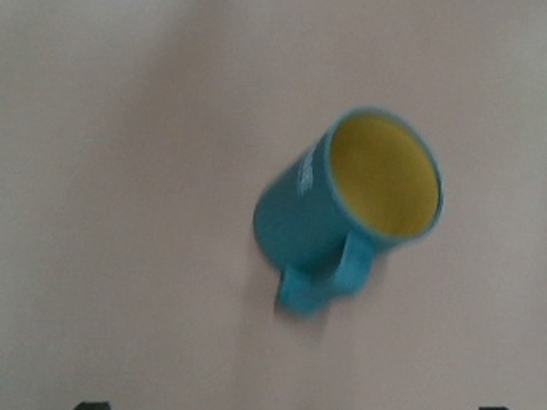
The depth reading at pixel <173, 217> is 37.2 cm.
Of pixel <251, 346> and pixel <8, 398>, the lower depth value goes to pixel <8, 398>.
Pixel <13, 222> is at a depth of 33.0 cm.
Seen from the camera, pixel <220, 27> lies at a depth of 44.5 cm.
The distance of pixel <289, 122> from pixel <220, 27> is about 8.4 cm.
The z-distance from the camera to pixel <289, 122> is 44.1 cm.
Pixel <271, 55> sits 45.7 cm from the camera.
